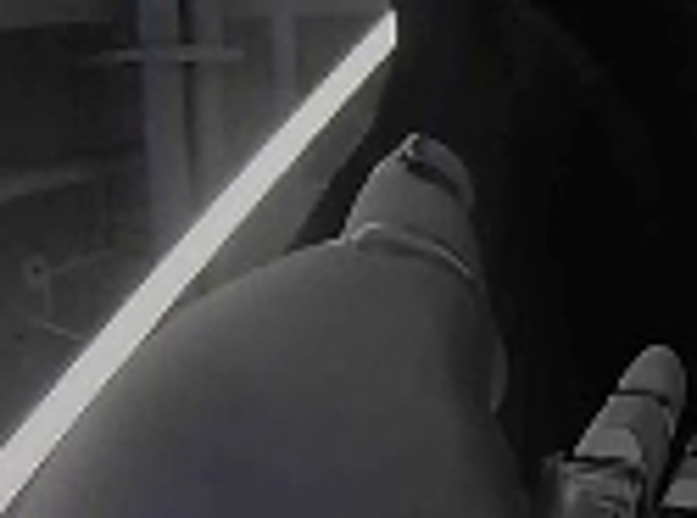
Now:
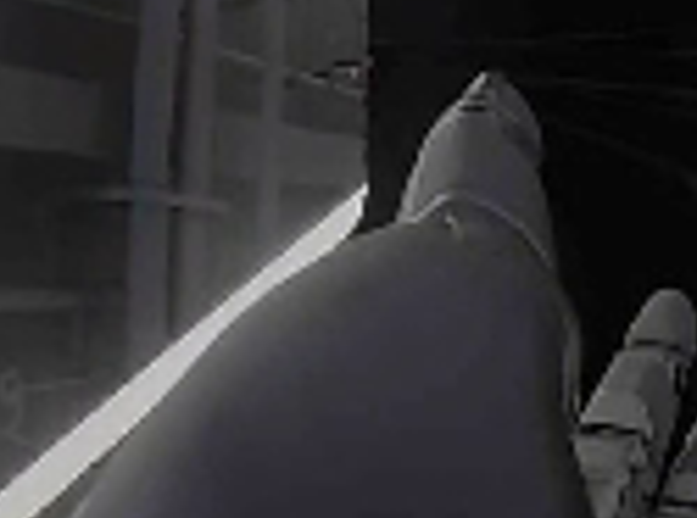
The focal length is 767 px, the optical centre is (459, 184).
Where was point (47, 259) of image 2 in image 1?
[60, 131]
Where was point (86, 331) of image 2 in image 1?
[109, 200]
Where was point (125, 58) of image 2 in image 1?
out of view
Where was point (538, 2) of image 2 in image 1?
out of view
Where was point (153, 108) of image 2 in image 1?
out of view
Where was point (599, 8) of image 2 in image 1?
out of view
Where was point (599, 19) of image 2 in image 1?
out of view
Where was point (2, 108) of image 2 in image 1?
out of view
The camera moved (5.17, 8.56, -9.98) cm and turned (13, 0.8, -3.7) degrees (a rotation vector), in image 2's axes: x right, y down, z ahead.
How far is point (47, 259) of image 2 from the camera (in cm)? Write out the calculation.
Match in image 1: (60, 131)
Lens distortion: too large to triangulate
Depth ≈ 218.0 cm
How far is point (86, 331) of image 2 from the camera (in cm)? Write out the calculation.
Match in image 1: (109, 200)
Lens distortion: too large to triangulate
Depth ≈ 230.9 cm
